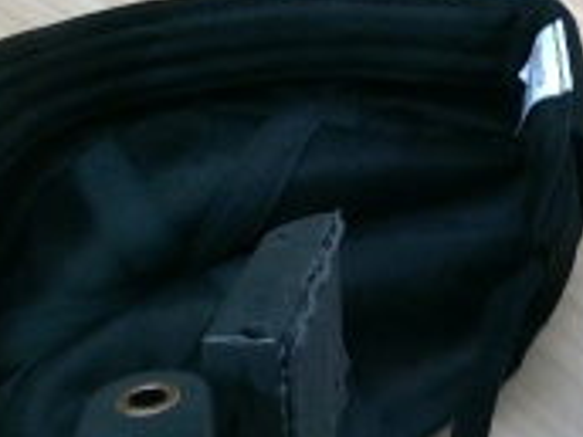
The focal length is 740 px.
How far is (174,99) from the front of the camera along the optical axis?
248 mm

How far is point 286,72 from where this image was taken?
241 mm

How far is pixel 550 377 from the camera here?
18.2 cm

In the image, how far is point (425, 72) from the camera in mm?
222

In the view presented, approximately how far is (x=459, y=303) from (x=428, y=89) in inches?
2.90

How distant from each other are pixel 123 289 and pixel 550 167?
0.110 meters

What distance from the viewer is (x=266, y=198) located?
0.197 metres

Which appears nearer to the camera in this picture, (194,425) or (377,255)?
(194,425)

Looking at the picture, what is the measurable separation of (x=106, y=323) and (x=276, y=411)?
125 millimetres

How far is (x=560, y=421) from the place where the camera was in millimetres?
174

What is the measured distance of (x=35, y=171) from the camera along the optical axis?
0.765 feet

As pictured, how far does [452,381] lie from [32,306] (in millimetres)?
109

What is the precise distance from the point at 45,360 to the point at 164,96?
9.5cm

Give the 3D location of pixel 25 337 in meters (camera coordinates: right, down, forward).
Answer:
(-0.064, 0.030, 0.198)

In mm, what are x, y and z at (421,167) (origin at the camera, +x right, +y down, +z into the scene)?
(37, -14, 202)

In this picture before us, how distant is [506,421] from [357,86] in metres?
0.114

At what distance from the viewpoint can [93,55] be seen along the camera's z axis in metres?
0.245

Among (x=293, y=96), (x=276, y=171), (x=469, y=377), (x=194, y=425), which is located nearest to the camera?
(x=194, y=425)

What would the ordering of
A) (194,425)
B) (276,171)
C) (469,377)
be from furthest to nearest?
1. (276,171)
2. (469,377)
3. (194,425)

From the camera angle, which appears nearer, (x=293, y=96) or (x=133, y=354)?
(x=133, y=354)

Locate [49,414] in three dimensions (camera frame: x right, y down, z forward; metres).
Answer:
(-0.053, 0.044, 0.178)

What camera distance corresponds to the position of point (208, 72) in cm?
24.5
